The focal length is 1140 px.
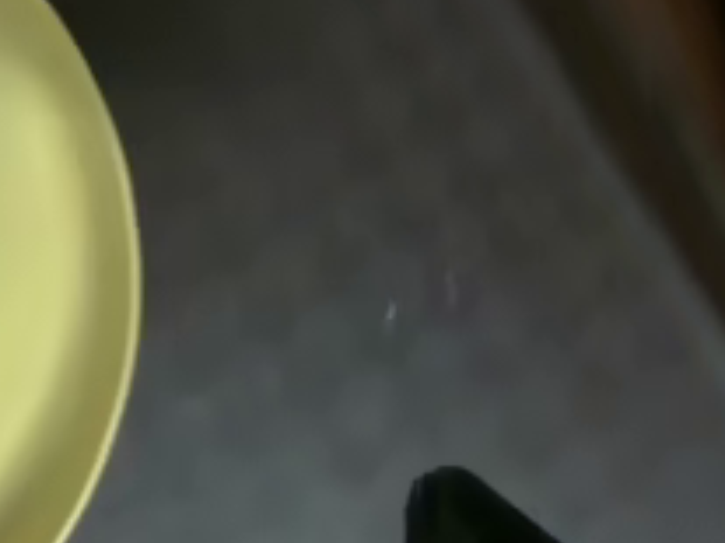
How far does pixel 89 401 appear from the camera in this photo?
233 mm

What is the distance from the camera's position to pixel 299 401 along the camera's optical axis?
25.9cm

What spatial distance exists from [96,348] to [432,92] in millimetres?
95

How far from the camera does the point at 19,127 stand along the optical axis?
23.3 centimetres

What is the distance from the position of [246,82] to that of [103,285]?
0.057 metres

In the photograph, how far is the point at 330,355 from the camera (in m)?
0.260

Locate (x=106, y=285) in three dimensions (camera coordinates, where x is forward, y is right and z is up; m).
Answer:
(0.232, -0.053, -0.003)

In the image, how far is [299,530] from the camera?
0.260 meters

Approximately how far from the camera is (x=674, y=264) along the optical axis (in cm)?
27.7

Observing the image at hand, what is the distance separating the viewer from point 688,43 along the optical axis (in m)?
0.272

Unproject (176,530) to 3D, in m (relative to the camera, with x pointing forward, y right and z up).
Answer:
(0.254, -0.041, -0.056)

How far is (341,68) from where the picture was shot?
25.8 cm

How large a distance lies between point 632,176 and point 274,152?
80 mm

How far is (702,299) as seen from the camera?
0.279 m

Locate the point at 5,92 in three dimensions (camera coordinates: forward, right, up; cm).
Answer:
(23.3, -7.6, 3.8)

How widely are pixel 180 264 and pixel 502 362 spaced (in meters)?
0.075

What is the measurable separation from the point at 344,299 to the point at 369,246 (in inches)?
0.51

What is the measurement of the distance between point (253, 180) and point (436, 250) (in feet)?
0.143
